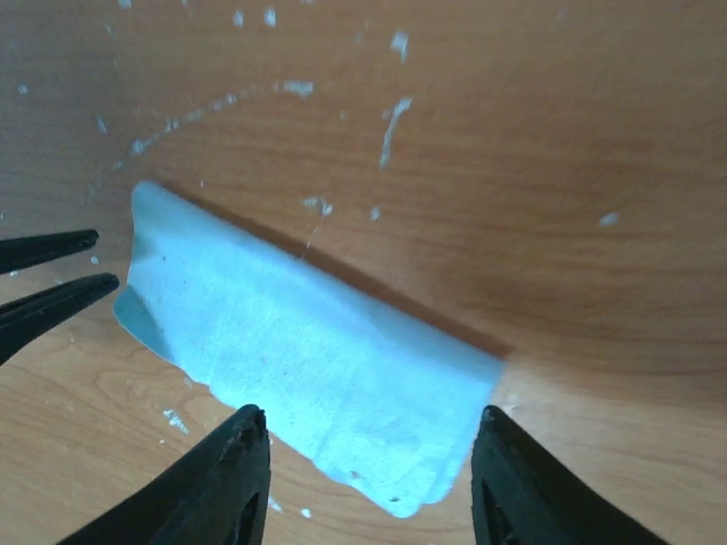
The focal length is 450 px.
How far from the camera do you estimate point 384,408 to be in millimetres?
145

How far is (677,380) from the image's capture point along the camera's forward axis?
4.46 inches

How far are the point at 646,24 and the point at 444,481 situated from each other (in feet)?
0.45

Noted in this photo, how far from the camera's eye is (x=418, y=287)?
13.6 cm

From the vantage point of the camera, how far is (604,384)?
0.394ft

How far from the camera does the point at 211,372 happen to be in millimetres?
171

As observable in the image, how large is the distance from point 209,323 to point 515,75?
0.432 ft

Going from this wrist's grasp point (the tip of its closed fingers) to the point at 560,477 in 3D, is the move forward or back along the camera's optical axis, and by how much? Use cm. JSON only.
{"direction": "back", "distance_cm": 3.1}

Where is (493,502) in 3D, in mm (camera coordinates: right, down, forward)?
(25, 44, 85)

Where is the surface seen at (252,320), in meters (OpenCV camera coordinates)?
(-0.040, 0.018, 0.160)

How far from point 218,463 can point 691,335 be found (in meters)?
0.11

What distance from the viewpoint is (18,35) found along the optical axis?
0.18 m

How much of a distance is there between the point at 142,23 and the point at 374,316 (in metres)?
0.14

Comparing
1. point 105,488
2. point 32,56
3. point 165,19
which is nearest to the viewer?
point 165,19

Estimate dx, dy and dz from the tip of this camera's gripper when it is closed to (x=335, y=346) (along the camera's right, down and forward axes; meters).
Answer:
(-0.011, -0.007, 0.053)

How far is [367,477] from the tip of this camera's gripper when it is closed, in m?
0.07

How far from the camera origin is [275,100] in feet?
0.48

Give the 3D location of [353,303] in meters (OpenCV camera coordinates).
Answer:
(-0.003, 0.011, 0.144)

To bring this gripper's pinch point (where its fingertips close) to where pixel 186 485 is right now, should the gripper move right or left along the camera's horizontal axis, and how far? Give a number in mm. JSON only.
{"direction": "left", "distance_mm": 26}

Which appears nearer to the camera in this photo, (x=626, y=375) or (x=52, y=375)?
(x=626, y=375)

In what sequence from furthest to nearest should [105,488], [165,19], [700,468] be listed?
[105,488] > [165,19] > [700,468]

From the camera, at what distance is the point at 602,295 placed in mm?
117

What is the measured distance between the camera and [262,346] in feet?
0.53

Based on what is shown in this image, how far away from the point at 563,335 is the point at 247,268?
0.10 meters

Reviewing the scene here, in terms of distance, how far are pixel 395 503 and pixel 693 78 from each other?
0.484 feet

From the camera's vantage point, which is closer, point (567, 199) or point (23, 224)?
point (567, 199)

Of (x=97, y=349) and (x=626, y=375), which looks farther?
(x=97, y=349)
